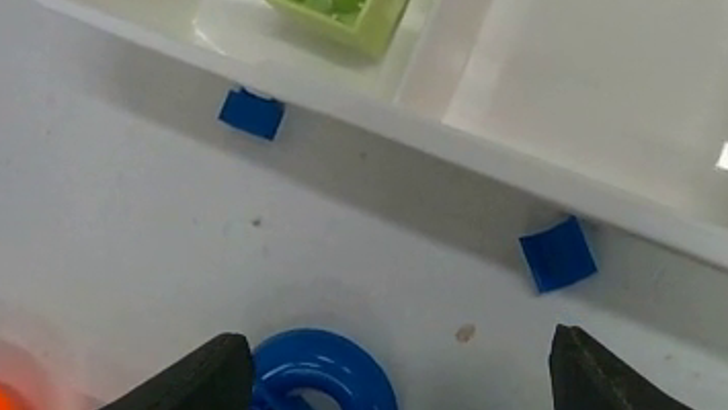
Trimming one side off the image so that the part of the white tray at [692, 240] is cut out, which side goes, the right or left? right
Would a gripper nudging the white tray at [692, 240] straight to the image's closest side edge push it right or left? right
